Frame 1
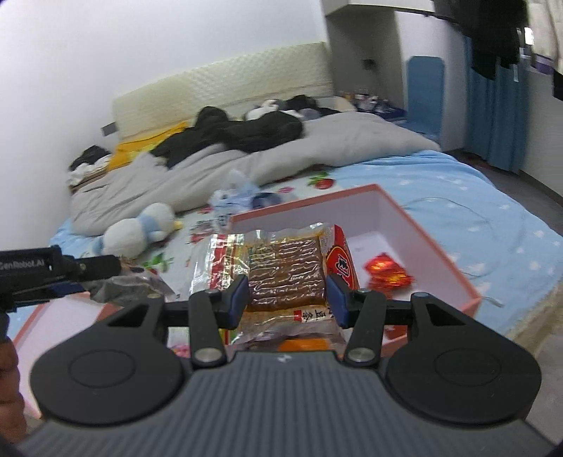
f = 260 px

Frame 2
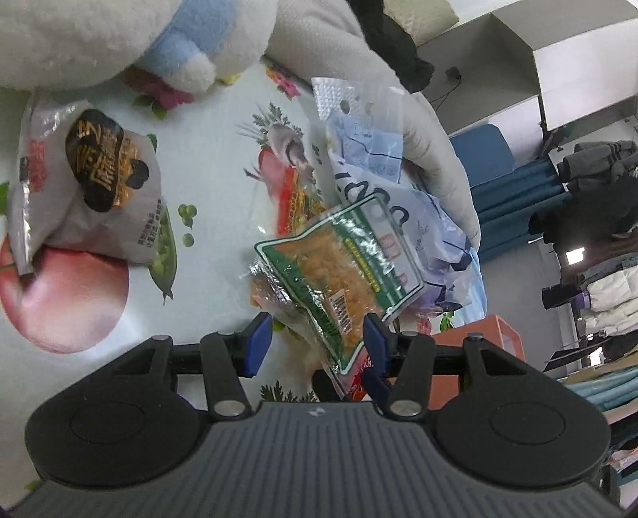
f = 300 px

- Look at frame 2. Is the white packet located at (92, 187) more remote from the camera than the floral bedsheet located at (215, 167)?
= no
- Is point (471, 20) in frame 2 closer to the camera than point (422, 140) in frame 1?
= no
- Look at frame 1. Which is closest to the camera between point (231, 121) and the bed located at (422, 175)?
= bed located at (422, 175)
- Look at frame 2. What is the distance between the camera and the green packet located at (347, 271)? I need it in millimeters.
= 226
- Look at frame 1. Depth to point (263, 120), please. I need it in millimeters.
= 1104
